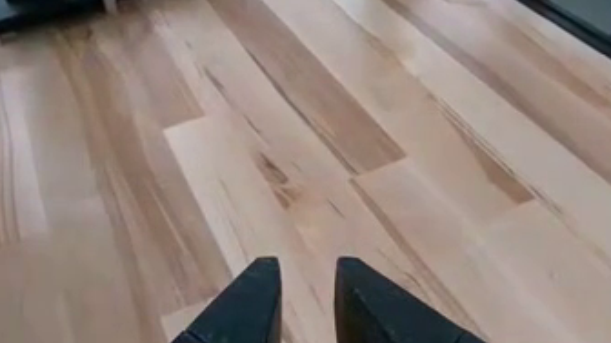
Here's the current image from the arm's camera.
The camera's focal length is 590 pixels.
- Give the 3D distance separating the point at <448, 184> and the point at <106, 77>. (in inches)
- 10.6 in
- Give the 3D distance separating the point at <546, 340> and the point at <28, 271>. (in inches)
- 10.7 in
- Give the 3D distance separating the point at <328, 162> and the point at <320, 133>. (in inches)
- 1.1 in
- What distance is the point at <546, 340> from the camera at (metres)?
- 0.284 m
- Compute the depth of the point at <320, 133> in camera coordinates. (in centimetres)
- 39.5 cm
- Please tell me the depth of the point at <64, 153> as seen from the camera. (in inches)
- 15.3 in
